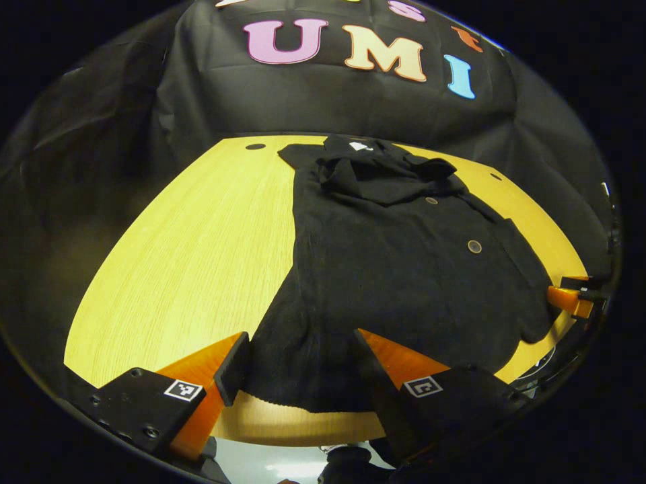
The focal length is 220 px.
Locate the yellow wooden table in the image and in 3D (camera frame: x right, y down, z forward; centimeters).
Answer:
(190, 269), at (-13.3, 3.2, 18.4)

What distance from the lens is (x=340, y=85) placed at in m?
0.58

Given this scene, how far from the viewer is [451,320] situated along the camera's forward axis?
156 millimetres

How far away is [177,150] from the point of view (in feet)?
2.18

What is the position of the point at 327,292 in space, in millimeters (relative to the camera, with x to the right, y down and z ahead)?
(4, 49, 176)

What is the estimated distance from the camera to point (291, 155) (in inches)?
16.43

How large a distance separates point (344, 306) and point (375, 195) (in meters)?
0.19

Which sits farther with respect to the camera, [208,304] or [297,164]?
[297,164]

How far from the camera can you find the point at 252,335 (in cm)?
14.5

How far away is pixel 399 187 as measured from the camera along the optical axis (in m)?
0.31

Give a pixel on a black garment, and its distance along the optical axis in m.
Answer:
(393, 269), 0.199 m

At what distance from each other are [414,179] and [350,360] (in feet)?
1.07

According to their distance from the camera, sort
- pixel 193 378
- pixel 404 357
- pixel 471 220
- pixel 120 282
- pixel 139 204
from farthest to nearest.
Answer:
pixel 139 204 → pixel 471 220 → pixel 120 282 → pixel 404 357 → pixel 193 378

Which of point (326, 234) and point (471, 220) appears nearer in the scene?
point (326, 234)

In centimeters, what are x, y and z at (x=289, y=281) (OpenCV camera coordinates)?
(-3.0, 4.1, 18.5)

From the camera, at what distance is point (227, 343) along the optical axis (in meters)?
0.11

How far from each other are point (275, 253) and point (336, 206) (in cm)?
10.8

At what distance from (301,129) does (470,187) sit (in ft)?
2.08

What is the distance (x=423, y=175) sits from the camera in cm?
32.8
